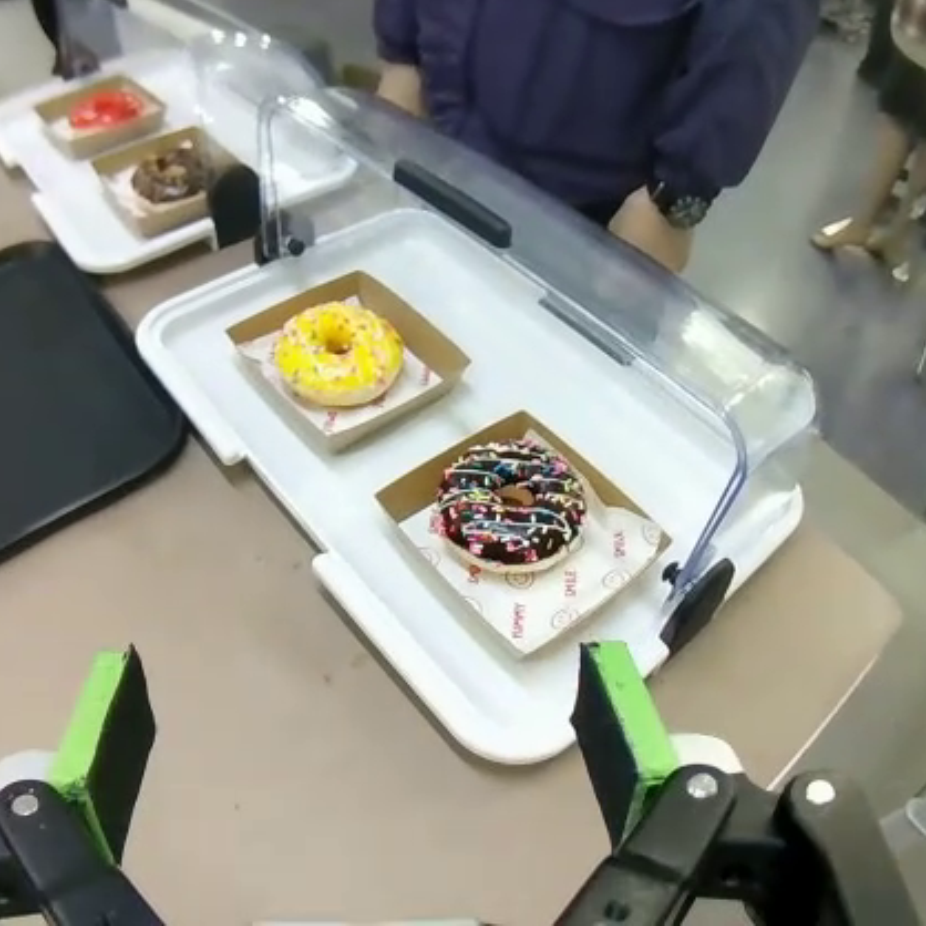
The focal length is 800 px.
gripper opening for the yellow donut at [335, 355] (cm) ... 9
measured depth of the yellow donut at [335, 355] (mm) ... 600
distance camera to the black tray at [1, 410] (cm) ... 57
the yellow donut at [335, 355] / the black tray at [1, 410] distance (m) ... 0.27
